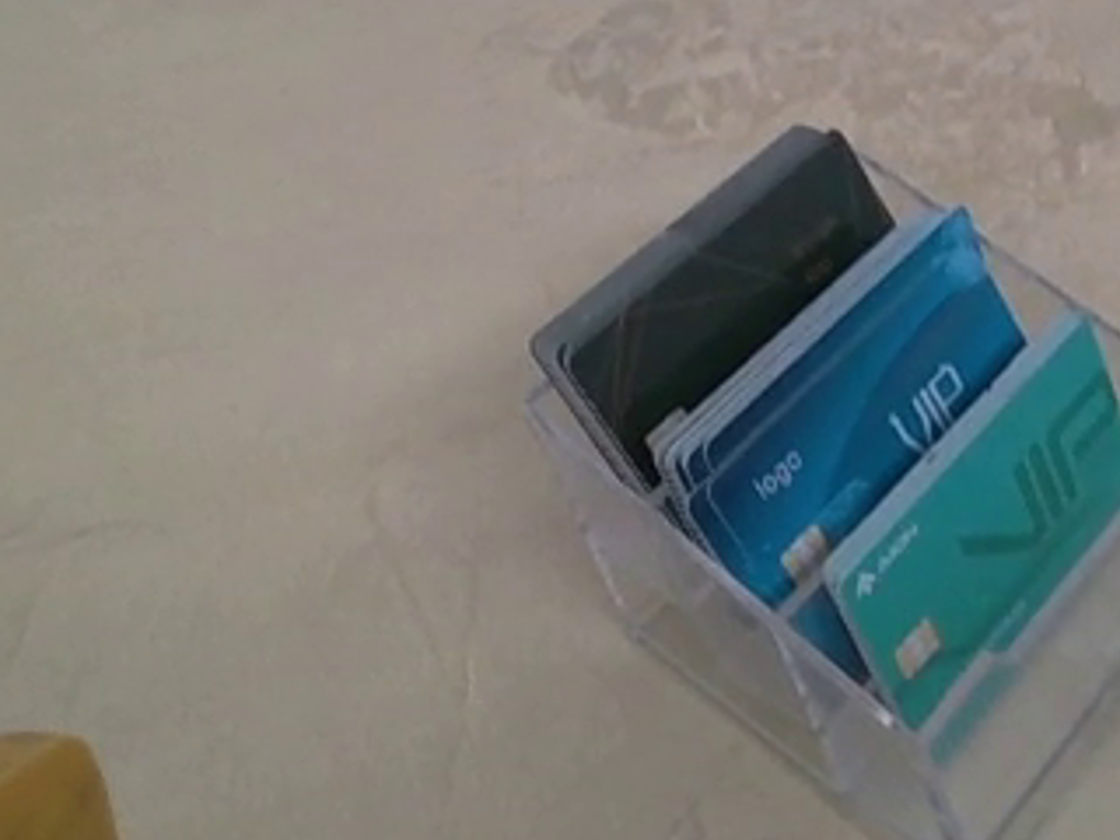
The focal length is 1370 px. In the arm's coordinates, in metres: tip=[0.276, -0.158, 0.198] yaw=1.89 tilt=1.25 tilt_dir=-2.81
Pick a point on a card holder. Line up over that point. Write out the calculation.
Card holder: at (953, 792)
Where the gripper would land: below the image
Error right in the image: about 0.029 m
Error up in the image: about 0.074 m
Image right, in the arm's axes = (cos(yaw), sin(yaw)) = (cos(1.89), sin(1.89)) = (-0.314, 0.949)
Image up, in the arm's axes = (-sin(yaw), cos(yaw)) = (-0.949, -0.314)
Move = error right * image right + error up * image up = 0.029 * (-0.314, 0.949) + 0.074 * (-0.949, -0.314) = (-0.079, 0.004) m
Goal = tip + move = (0.276, -0.158) + (-0.079, 0.004) = (0.197, -0.154) m
Distance to move = sqrt((-0.079)^2 + 0.004^2) = 0.079 m
Already lined up (within 0.02 m)? 0.079 >= 0.02, so no
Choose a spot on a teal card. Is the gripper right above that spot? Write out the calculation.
Teal card: at (974, 540)
Where the gripper would land: below the image
Error right in the image: about 0.035 m
Error up in the image: about 0.116 m
Image right, in the arm's axes = (cos(yaw), sin(yaw)) = (cos(1.89), sin(1.89)) = (-0.314, 0.949)
Image up, in the arm's axes = (-sin(yaw), cos(yaw)) = (-0.949, -0.314)
Move = error right * image right + error up * image up = 0.035 * (-0.314, 0.949) + 0.116 * (-0.949, -0.314) = (-0.121, -0.003) m
Goal = tip + move = (0.276, -0.158) + (-0.121, -0.003) = (0.155, -0.161) m
Distance to move = sqrt((-0.121)^2 + (-0.003)^2) = 0.121 m
Lined up (within 0.02 m)? 0.121 >= 0.02, so no
